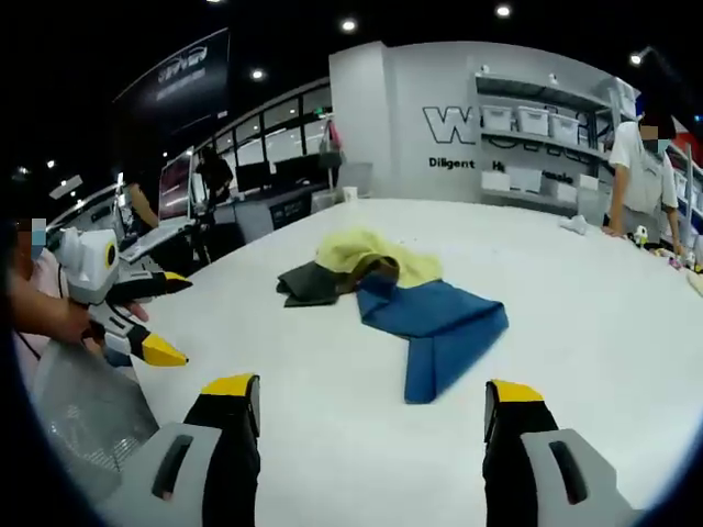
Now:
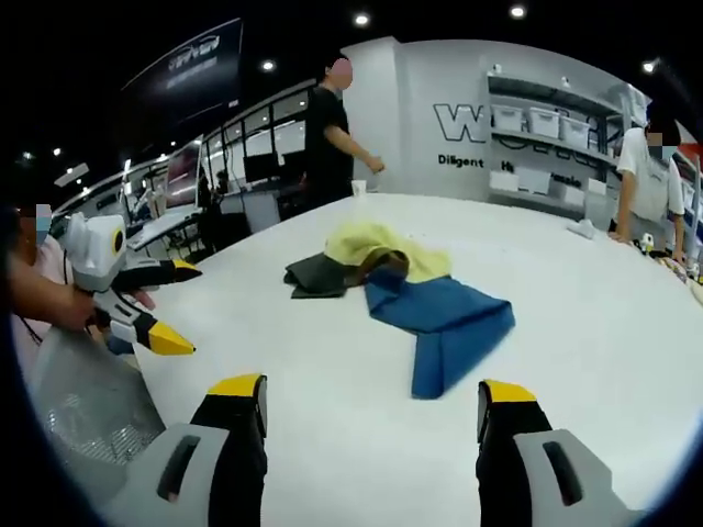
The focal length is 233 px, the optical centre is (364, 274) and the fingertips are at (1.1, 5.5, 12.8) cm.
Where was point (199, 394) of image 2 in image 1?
[193, 397]
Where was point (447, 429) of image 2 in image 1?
[441, 433]
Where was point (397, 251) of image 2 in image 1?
[387, 257]
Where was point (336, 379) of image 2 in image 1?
[329, 386]
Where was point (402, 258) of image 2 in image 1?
[393, 264]
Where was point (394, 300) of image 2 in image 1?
[385, 306]
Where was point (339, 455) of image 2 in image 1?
[334, 460]
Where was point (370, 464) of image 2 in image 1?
[365, 469]
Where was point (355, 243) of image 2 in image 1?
[346, 250]
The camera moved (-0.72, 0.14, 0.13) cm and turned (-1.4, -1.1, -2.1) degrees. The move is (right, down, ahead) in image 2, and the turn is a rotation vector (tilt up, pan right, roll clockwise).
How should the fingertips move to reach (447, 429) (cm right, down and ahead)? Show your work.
Same point in image 1: (441, 433)
Lens distortion: too large to triangulate
Depth ~ 15.8 cm
Right of the camera ~ 7.1 cm
Down from the camera ~ 13.3 cm
From the fingertips = (right, down, depth) - fingertips = (7.1, 13.3, 15.8) - (1.1, 5.5, 12.8) = (6.0, 7.8, 3.0) cm
If I closed now, would that point be between the fingertips? no
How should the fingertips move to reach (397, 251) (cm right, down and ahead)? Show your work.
Same point in image 1: (387, 257)
Lens distortion: small
Corrected for the turn = (387, 257) rotated by (1.4, 1.1, 2.1) degrees = (392, 252)
Parallax in x = 392 - 397 = -5 px, too small to triangulate
Depth ~ 34.9 cm
Right of the camera = (x - centre x) * depth / focal length = (397 - 364) * 34.9 / 233 = 4.9 cm
Down from the camera = (y - centre y) * depth / focal length = (251 - 274) * 34.9 / 233 = -3.4 cm
From the fingertips = (right, down, depth) - fingertips = (4.9, -3.4, 34.9) - (1.1, 5.5, 12.8) = (3.8, -8.9, 22.1) cm
If I closed now, would that point be between the fingertips? no
